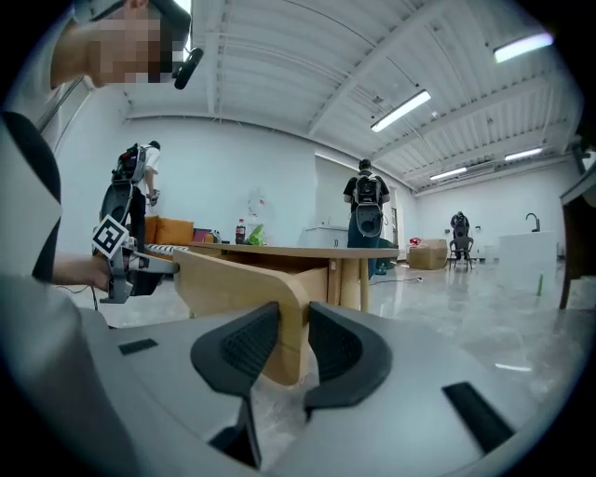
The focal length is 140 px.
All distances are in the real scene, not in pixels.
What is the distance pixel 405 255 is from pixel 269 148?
16.498 ft

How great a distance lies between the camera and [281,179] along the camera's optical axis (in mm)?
2495

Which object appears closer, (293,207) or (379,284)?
(379,284)

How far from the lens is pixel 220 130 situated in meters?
2.076

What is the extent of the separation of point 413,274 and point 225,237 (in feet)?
10.686

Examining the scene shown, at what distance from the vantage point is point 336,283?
0.261m

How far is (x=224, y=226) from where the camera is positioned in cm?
206.2

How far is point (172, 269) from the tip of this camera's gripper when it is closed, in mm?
281

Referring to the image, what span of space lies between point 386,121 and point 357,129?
844 mm

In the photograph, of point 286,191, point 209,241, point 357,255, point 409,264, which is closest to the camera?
point 357,255

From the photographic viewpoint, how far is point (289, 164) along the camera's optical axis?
101.66 inches

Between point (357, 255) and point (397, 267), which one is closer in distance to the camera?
point (357, 255)

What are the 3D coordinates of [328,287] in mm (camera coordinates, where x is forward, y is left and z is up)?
(265, -63, -103)

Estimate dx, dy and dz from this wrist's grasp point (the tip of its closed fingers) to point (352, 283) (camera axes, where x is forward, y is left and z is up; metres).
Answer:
(0.180, -0.130, -0.052)

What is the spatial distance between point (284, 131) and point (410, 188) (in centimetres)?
531.9

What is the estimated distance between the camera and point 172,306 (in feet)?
2.394

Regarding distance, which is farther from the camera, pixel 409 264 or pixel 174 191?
pixel 409 264

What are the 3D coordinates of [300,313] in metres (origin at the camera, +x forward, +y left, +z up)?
(0.083, -0.003, -0.050)

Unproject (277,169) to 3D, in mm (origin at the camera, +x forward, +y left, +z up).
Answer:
(2481, 341, 1242)

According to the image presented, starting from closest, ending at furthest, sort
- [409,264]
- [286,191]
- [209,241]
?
[209,241], [286,191], [409,264]

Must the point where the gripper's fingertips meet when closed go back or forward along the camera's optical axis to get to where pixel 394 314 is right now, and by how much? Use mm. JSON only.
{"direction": "forward", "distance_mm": 671}

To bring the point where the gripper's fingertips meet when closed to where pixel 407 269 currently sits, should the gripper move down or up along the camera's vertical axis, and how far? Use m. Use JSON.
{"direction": "down", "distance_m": 0.694}

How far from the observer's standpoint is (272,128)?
2.360 metres

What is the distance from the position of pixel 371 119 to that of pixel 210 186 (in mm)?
3270

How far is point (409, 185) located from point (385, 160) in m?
1.839

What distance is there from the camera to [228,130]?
2.138 meters

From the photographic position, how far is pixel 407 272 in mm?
2241
